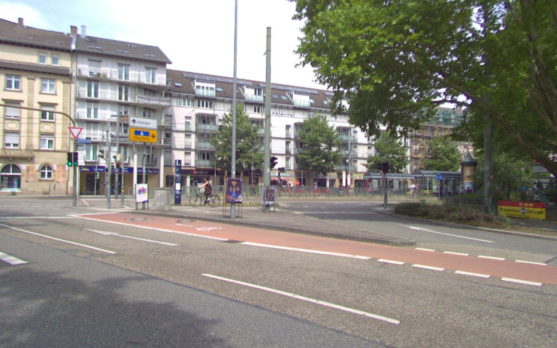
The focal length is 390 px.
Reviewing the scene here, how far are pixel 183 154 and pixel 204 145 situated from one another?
365 cm

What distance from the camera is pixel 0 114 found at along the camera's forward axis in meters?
45.1

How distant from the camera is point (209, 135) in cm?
6220

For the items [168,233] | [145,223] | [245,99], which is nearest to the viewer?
[168,233]

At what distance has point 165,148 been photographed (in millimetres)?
55613

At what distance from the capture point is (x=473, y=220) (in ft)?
54.8

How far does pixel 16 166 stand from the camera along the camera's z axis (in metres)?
45.7

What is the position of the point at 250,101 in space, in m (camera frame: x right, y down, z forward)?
(-4.88, -12.09, 66.57)

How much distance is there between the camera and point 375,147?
75022mm

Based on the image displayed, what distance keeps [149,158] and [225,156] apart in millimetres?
13818

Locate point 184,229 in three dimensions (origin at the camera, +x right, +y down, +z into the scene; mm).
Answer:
(-3126, 1793, 12777)

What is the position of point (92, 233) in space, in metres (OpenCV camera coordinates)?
(-5.46, 1.72, 11.06)

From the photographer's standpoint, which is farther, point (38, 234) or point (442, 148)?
point (442, 148)

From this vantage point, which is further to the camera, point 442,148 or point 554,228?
point 442,148

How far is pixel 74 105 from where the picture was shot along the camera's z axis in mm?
49318

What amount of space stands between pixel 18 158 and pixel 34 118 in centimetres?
532

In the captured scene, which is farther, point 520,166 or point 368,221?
point 520,166

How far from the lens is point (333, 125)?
2630 inches

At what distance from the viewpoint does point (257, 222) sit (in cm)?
1371

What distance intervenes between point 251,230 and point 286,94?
62286 mm

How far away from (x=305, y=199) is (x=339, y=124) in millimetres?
37519

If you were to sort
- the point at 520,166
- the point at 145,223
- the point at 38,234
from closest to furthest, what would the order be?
the point at 38,234, the point at 145,223, the point at 520,166

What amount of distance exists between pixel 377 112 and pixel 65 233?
18.9 meters
